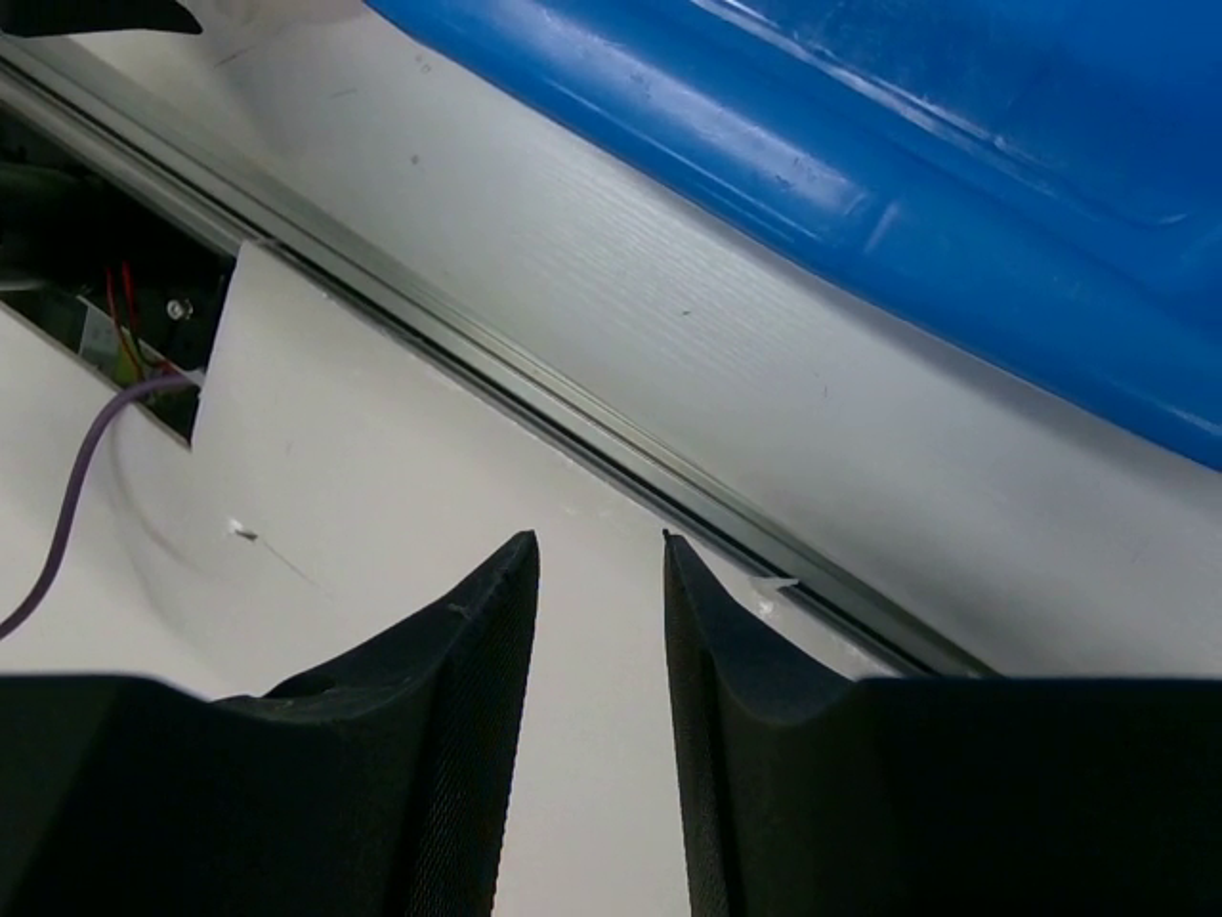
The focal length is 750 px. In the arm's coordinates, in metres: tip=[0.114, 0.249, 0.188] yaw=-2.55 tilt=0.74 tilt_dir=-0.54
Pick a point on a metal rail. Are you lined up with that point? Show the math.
Metal rail: at (573, 411)
Where the gripper would land if lowered straight down: (772, 413)
Gap right in the image ≈ -0.088 m
Gap up in the image ≈ -0.004 m
Image right, in the arm's axes = (cos(yaw), sin(yaw)) = (cos(-2.55), sin(-2.55)) = (-0.830, -0.558)
Image up, in the arm's axes = (-sin(yaw), cos(yaw)) = (0.558, -0.830)
Move = gap right × image right + gap up × image up = -0.088 × (-0.830, -0.558) + (-0.004) × (0.558, -0.830) = (0.071, 0.052) m
Goal = tip + move = (0.114, 0.249) + (0.071, 0.052) = (0.185, 0.301) m
Distance to move = √(0.071² + 0.052²) = 0.088 m
Lined up (within 0.02 m)? 0.088 ≥ 0.02, so no
